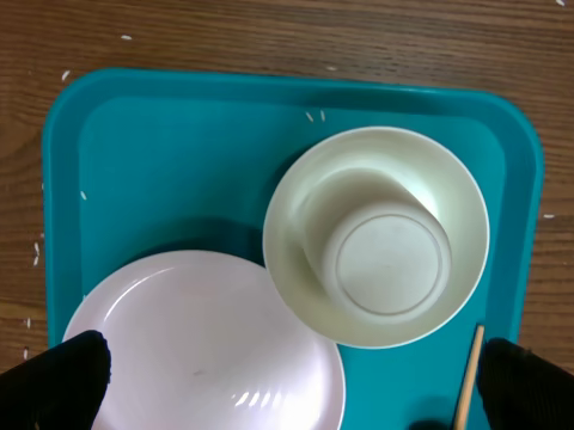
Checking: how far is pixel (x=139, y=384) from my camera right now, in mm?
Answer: Close to 264 mm.
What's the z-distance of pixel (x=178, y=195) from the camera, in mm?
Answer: Around 253 mm.
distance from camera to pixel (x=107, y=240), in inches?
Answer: Looks like 10.2 in.
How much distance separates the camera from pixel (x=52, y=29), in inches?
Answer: Its depth is about 9.6 in.
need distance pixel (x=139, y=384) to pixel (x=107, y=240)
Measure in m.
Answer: I'd say 0.100 m.
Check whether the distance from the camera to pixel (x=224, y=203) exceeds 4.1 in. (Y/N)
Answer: Y
